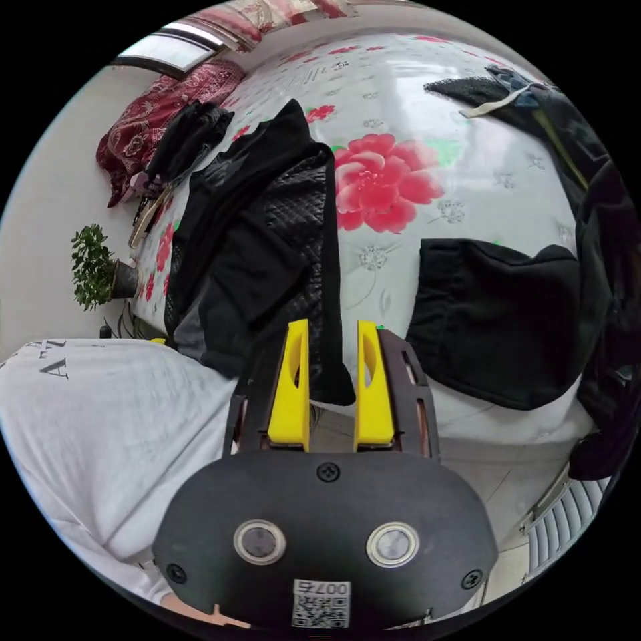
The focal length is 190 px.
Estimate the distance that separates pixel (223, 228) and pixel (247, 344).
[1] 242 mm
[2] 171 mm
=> 1
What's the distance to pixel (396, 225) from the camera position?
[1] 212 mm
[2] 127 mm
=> 1
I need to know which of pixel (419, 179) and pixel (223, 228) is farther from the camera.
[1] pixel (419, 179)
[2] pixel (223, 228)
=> 2
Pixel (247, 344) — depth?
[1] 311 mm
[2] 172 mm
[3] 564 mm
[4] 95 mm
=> 1
